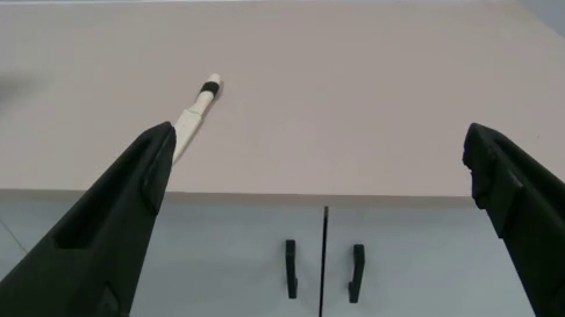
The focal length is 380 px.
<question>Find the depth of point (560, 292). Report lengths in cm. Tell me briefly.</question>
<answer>From where the picture was taken, point (560, 292) is about 7.9 cm away.</answer>
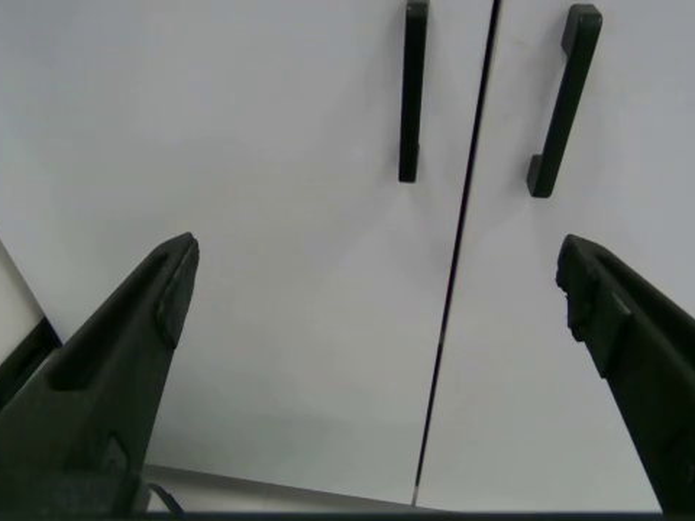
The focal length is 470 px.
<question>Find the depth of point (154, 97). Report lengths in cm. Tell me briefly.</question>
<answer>From where the picture was taken, point (154, 97) is about 32.1 cm away.</answer>
